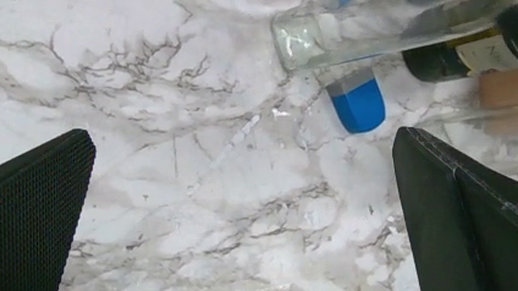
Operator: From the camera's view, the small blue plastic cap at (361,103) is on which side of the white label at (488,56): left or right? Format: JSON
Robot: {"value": "left"}
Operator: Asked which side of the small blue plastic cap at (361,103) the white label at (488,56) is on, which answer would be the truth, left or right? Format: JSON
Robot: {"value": "right"}
